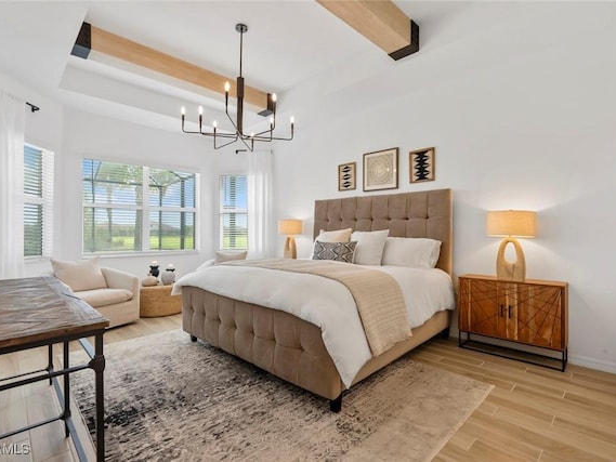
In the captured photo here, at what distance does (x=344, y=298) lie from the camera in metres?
2.03

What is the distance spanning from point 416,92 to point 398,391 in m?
3.11

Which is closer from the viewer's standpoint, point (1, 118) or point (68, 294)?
point (68, 294)

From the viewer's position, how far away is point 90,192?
14.6 feet

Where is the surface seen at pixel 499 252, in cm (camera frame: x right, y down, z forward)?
(169, 19, 288)

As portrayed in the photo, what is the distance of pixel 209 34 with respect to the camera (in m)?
2.99

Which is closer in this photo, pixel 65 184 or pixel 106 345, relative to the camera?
pixel 106 345

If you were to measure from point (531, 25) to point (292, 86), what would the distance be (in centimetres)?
252

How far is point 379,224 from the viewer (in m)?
3.91

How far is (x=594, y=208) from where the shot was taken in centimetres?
262

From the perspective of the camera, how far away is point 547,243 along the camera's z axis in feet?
9.36

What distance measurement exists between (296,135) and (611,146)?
3720 millimetres

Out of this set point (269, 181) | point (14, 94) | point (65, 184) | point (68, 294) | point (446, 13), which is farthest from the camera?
point (269, 181)

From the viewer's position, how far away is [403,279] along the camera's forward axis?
261 centimetres

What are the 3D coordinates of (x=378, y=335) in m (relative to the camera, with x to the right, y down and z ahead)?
(0.45, 0.67, 2.06)

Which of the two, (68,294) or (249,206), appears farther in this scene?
(249,206)

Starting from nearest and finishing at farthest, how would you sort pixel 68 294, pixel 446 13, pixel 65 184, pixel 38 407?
pixel 68 294, pixel 38 407, pixel 446 13, pixel 65 184

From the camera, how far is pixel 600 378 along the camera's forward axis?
8.03 feet

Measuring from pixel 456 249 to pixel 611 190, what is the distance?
4.17 feet

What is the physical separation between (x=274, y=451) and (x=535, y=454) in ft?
4.19

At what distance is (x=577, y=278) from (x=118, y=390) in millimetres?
3614

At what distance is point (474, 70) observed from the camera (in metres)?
3.22

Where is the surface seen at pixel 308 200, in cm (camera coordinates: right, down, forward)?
(0, -47, 497)
